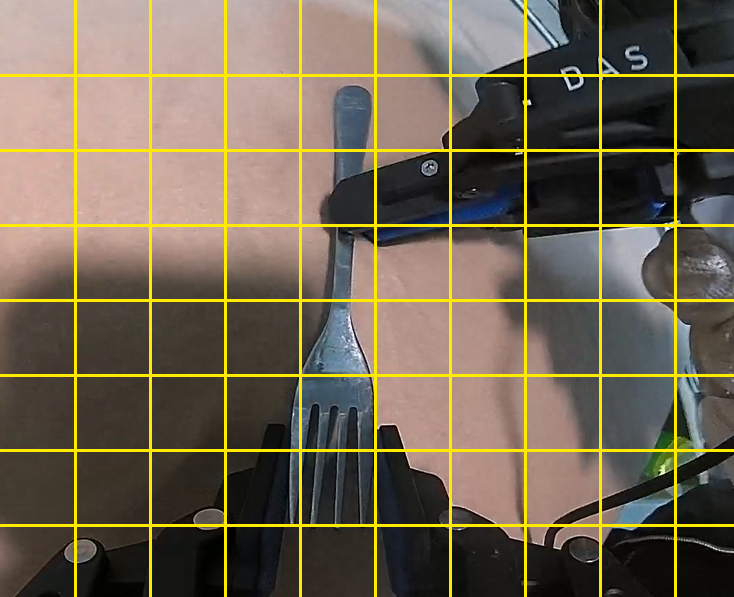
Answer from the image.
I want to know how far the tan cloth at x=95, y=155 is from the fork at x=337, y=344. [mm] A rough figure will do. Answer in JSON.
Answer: {"result_mm": 105}
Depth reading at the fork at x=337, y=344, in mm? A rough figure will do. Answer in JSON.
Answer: {"result_mm": 134}
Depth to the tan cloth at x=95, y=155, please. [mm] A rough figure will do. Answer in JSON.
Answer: {"result_mm": 119}
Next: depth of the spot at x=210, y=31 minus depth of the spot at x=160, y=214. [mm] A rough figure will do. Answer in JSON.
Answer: {"result_mm": 33}
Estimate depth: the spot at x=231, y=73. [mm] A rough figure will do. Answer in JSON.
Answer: {"result_mm": 155}
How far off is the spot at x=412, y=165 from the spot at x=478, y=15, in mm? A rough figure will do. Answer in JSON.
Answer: {"result_mm": 264}
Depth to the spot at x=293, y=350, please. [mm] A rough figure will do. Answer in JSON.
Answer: {"result_mm": 133}
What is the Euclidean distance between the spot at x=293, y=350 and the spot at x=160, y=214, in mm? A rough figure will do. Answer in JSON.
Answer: {"result_mm": 61}
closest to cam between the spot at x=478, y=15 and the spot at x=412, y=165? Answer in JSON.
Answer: {"result": "spot at x=412, y=165"}
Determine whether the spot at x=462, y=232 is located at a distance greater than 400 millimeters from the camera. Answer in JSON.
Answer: {"result": false}
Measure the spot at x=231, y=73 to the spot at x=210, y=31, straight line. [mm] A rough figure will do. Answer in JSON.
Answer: {"result_mm": 31}
